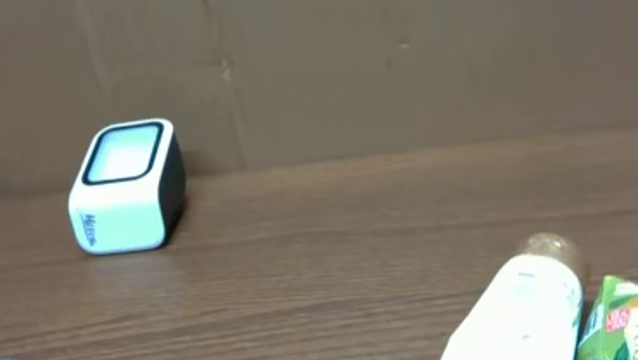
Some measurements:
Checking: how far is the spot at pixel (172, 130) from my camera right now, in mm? about 559 millimeters
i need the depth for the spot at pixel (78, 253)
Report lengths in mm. about 538 millimeters
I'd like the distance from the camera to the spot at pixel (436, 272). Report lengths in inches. about 16.6 inches
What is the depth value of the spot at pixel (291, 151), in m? about 0.646 meters
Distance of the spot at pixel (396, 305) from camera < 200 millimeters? no
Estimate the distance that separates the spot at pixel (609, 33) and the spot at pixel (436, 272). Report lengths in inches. about 12.5 inches
